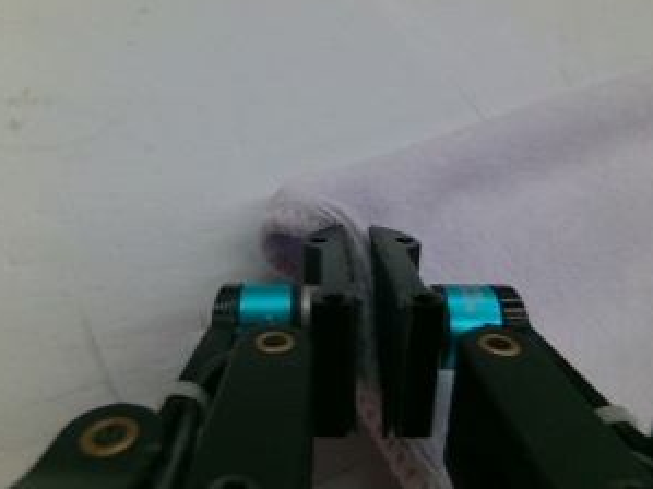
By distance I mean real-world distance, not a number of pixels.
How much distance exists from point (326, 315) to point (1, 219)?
0.258 feet

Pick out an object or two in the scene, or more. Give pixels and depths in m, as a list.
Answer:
- towel (588, 201): 0.164 m

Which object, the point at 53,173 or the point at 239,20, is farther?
the point at 239,20

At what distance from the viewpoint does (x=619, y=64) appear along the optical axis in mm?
238

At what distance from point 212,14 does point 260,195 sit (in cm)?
7.9

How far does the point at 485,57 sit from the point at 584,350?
0.135m

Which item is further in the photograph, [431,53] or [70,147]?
[431,53]

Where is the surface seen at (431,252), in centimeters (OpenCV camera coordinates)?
(2.7, 0.2, 12.2)

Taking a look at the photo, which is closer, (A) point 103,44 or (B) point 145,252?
(B) point 145,252

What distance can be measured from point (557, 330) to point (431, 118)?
3.31 inches

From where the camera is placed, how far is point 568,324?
12.3 cm

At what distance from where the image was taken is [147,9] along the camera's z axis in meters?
0.155

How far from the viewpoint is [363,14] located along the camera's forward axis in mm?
193

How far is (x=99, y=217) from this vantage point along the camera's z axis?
11.0 centimetres

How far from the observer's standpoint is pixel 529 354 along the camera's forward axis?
2.70 inches

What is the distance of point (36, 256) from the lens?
3.94 inches

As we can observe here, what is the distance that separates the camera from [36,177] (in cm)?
11.0

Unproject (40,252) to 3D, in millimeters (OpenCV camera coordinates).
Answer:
(-63, 2, 101)
